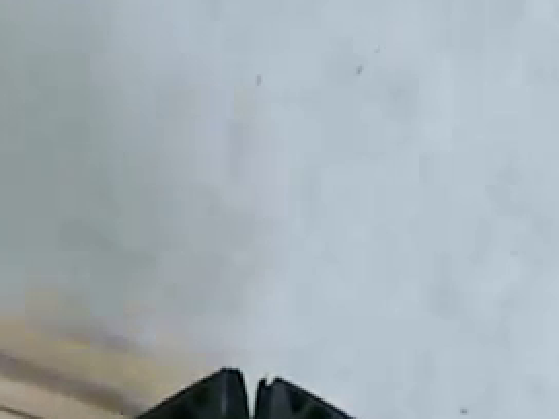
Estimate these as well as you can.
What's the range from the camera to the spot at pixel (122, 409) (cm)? Around 17.3 cm
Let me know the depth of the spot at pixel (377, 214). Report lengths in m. Around 0.177 m
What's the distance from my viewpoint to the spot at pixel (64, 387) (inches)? Around 6.8 in
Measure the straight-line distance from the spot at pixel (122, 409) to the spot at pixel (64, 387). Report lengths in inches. Around 0.5 in
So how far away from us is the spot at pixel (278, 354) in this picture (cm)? Around 17.7 cm
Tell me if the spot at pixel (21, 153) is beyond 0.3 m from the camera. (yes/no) No
